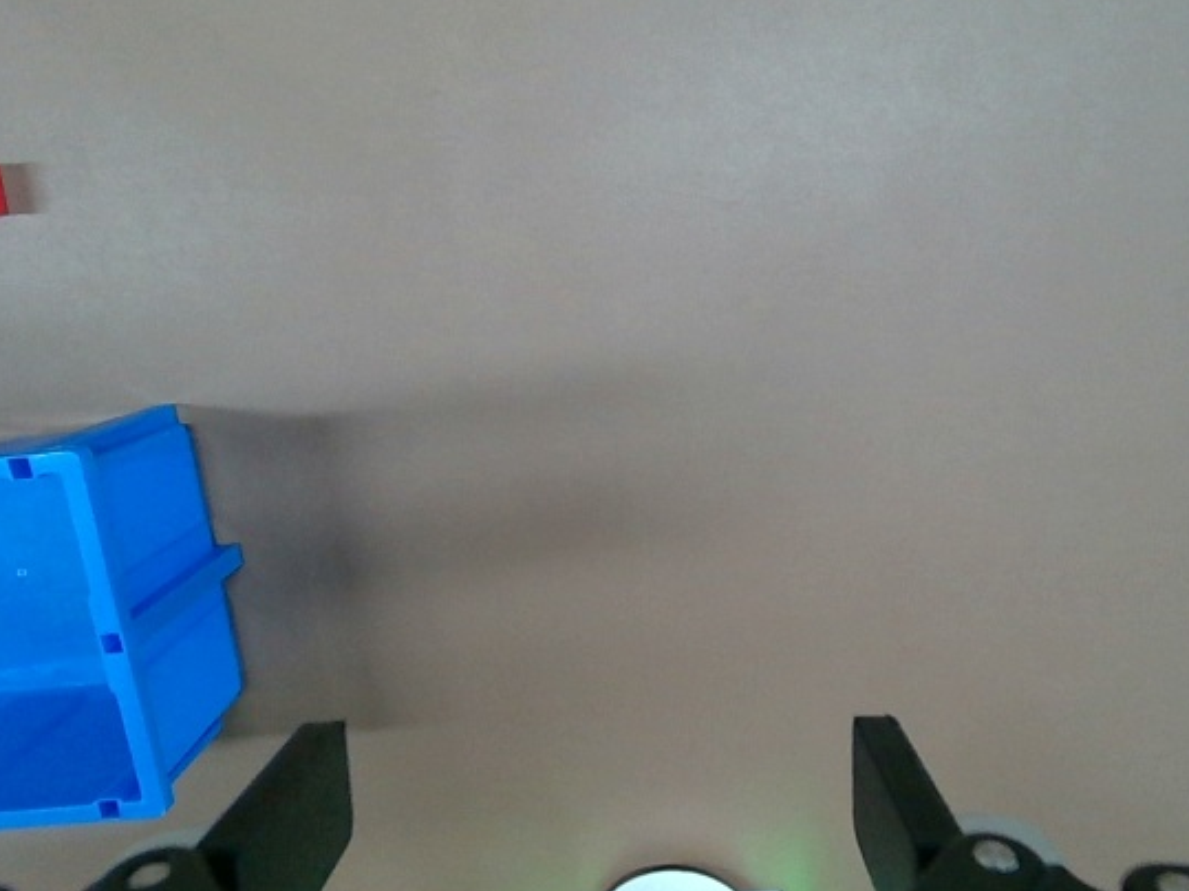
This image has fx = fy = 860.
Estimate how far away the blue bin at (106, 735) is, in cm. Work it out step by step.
Physical size ≈ 25.5 cm
Opposite edges: (94, 428), (94, 821)
Size in pixels = 821 − 428 = 393 px
Distance = focal length × physical size ÷ size in pixels = 860 × 25.5 ÷ 393 = 55.8 cm
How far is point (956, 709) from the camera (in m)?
0.685
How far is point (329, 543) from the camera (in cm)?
66.6
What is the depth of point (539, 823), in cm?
71.8
